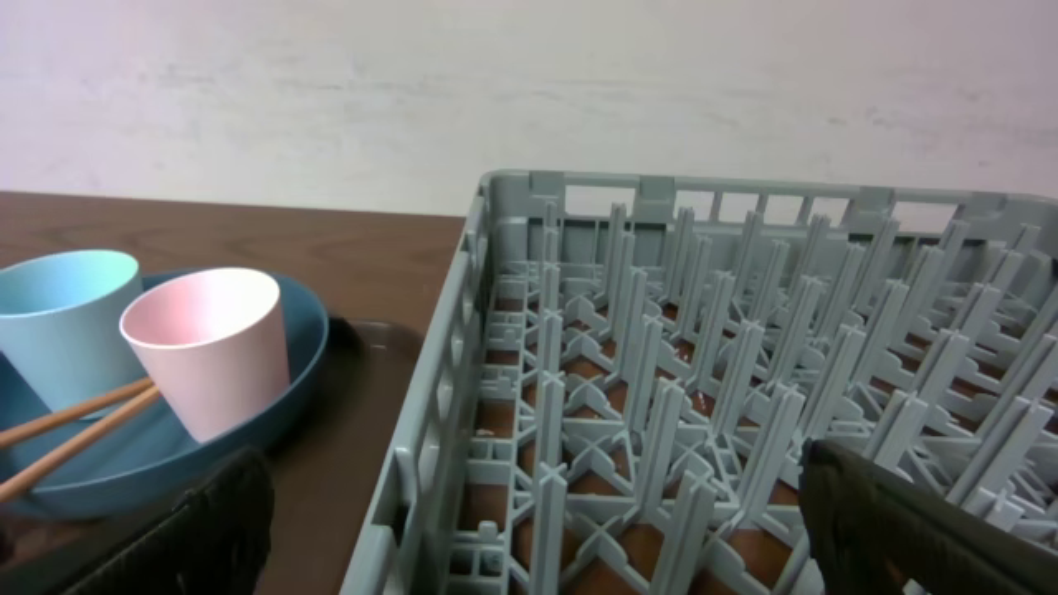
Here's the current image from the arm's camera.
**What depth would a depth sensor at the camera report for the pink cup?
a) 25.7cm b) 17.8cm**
a

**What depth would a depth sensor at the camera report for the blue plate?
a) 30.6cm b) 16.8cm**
a

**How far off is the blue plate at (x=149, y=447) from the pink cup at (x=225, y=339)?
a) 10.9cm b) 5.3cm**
a

